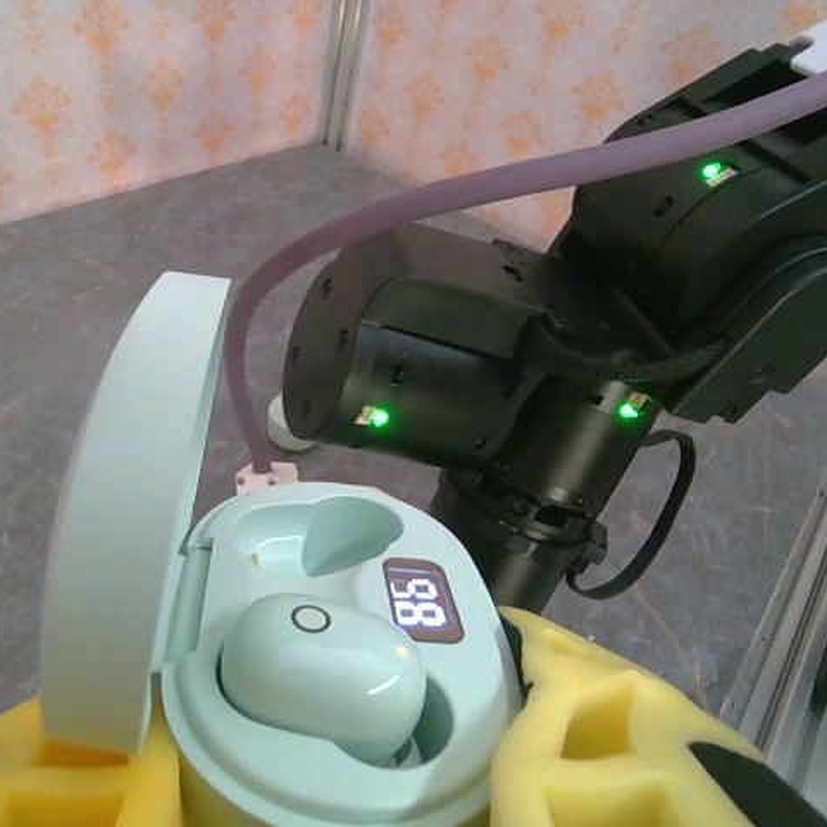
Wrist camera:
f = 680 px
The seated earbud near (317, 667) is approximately 1.3 cm in width.
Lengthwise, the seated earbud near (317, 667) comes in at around 2.1 cm.
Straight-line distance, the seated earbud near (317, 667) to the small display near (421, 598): 2.3 cm.
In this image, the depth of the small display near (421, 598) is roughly 8.3 cm.
